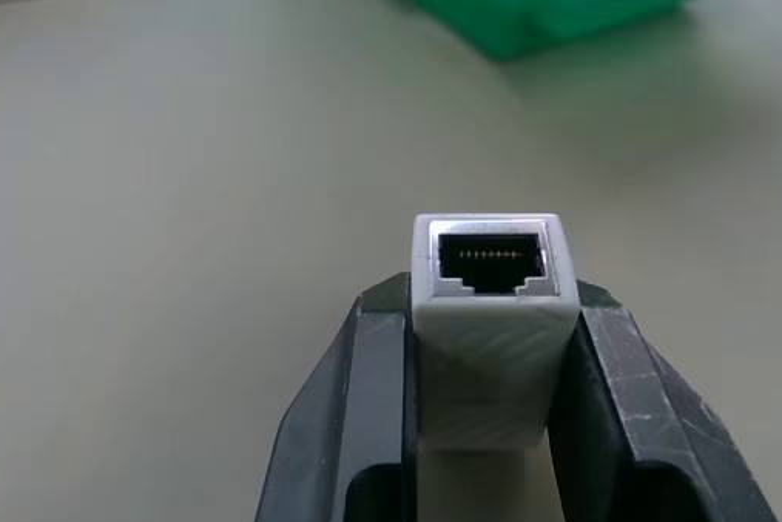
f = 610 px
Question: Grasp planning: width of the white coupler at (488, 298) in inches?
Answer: 0.8 inches.

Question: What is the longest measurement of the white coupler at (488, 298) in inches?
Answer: 1.3 inches.

